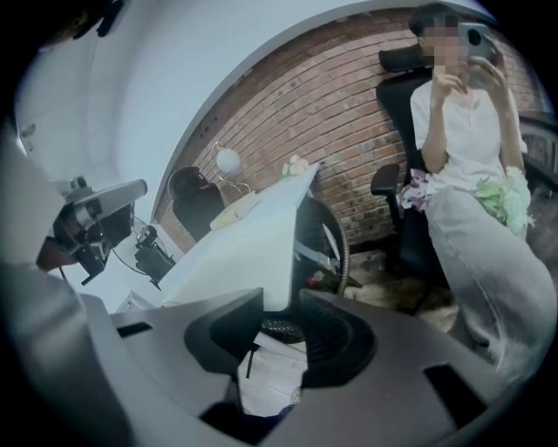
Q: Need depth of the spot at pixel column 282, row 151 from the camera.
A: It's 29.0 inches away.
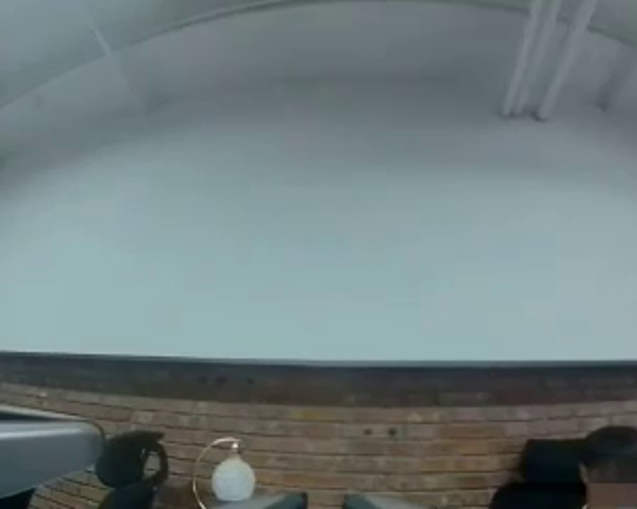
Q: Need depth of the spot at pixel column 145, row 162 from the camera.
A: It's 67.1 inches away.
